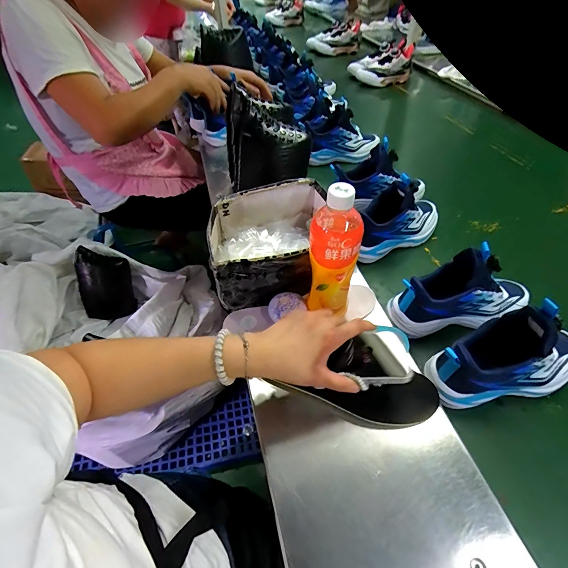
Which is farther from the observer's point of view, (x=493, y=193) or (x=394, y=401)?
(x=493, y=193)

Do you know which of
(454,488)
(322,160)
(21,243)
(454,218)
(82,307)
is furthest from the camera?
(21,243)

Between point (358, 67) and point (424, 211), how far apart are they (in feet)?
3.03

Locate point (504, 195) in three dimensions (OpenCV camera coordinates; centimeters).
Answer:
(61.5, -24.7, 87.9)

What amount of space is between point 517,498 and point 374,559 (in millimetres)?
198

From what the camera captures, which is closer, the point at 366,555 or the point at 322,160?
the point at 366,555

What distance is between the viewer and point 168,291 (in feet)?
3.23

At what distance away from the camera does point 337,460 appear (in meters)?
0.37

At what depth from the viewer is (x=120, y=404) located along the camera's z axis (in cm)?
32.8

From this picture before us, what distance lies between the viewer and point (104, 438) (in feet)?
2.64

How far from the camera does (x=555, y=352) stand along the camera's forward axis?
0.42 metres

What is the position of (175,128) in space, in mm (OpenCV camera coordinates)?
(-702, -1006, 2042)

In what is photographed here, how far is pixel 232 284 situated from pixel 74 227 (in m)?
1.45

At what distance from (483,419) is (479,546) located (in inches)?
6.20

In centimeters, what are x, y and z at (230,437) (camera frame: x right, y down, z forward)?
(-17.4, 49.7, 101.7)

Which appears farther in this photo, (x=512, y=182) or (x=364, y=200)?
(x=512, y=182)

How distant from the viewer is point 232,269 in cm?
44.1

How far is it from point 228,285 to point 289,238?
14.8cm

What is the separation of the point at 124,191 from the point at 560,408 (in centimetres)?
105.3

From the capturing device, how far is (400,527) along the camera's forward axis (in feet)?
1.07

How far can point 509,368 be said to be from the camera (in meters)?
0.38

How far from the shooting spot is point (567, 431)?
0.41 m

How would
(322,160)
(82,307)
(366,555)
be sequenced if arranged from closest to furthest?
1. (366,555)
2. (322,160)
3. (82,307)
